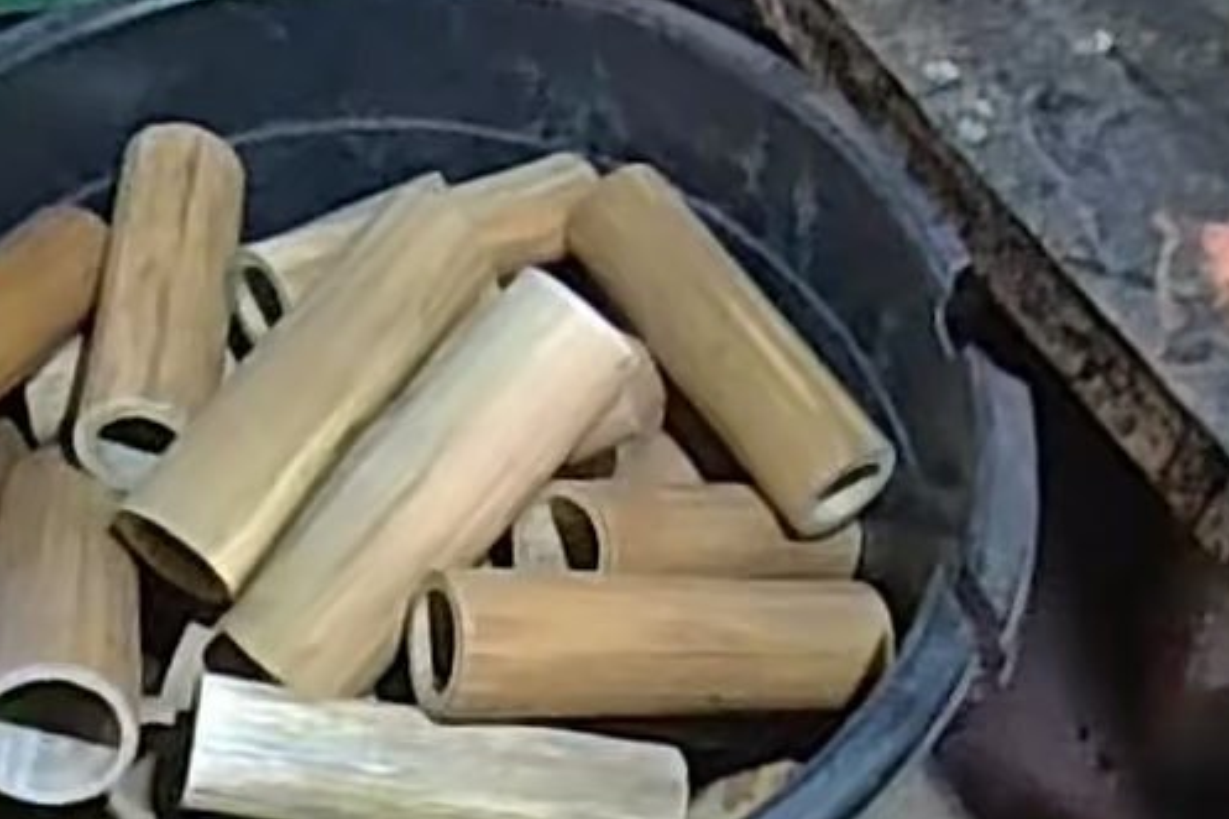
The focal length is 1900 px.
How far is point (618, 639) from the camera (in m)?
0.675
